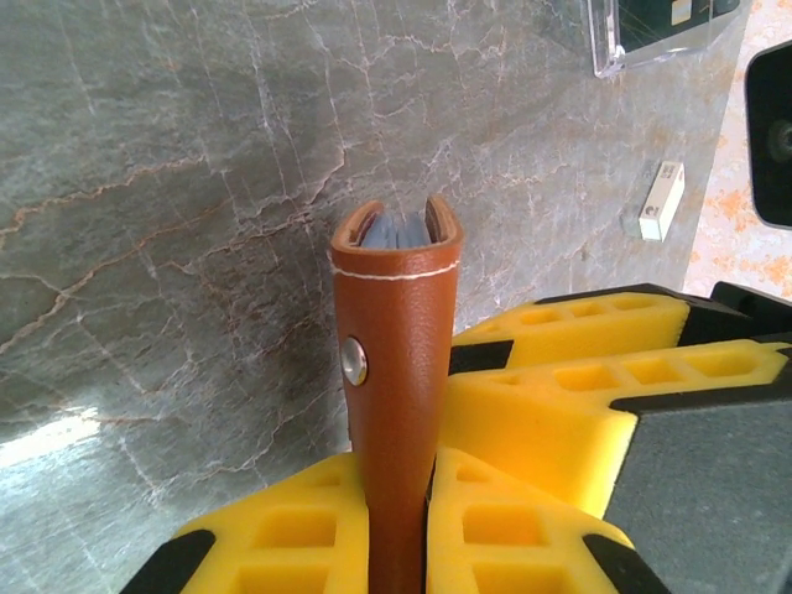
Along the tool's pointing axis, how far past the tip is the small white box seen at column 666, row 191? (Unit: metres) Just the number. 0.299
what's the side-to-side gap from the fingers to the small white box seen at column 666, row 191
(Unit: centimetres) 20.4 right
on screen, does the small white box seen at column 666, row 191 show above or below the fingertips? above
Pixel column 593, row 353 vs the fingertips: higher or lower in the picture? higher
